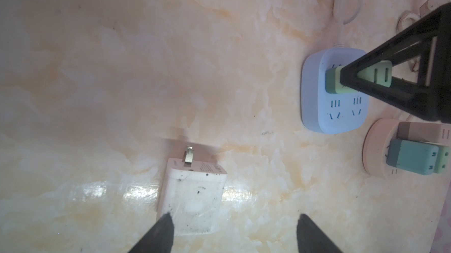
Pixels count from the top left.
**If the white adapter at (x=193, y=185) stays put and the teal plug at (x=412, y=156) is nudged so they touch, which way is the teal plug nudged, right or left, as the camera sees it?
a: left
b: right**
a

**Turned upside down by a half turn, would the image show the teal plug in its right half?
a: no
b: yes**
a

**Would it be accurate to say the white adapter is farther from the camera than the teal plug?
a: no
b: yes**
a

**If a depth cutoff kept only the closer of the white adapter and the teal plug, would the white adapter be cut out?
a: yes
b: no**
b

